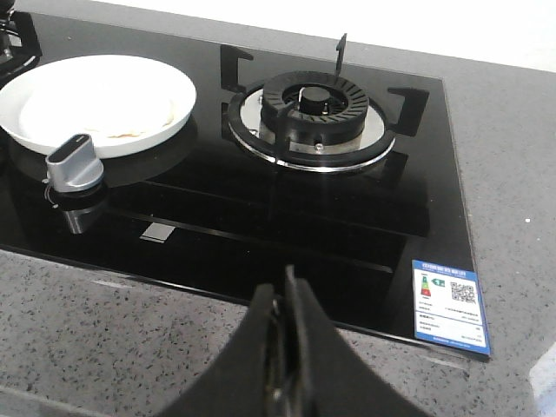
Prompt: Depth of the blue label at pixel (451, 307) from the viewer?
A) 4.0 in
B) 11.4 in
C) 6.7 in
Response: B)

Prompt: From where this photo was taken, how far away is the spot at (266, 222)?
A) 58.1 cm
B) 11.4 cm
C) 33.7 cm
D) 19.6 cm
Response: C)

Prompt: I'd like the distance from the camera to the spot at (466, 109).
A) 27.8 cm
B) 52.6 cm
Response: B)

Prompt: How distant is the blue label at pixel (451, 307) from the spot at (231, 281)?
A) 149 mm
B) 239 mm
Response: A)

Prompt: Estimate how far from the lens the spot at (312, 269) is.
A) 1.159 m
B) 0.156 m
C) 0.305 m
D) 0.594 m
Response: C)

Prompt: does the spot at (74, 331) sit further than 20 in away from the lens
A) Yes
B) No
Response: B)

